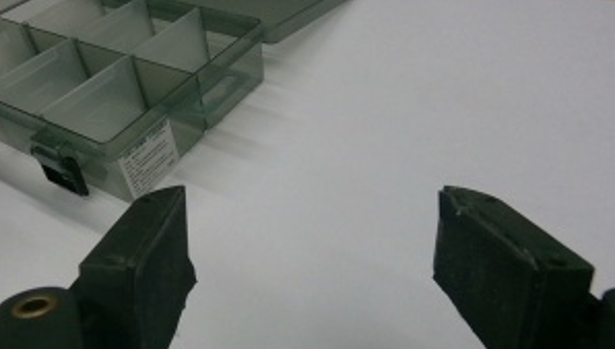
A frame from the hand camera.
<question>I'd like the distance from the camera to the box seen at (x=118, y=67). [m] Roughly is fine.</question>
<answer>0.24 metres</answer>
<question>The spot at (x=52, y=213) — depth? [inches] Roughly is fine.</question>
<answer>9 inches</answer>
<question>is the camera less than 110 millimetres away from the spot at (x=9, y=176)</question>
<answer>no</answer>
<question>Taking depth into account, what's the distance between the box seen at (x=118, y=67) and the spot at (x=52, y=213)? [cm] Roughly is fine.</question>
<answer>9 centimetres</answer>
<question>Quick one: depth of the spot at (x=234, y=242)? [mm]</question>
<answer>204 millimetres</answer>
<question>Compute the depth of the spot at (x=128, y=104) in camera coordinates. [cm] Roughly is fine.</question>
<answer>25 centimetres</answer>
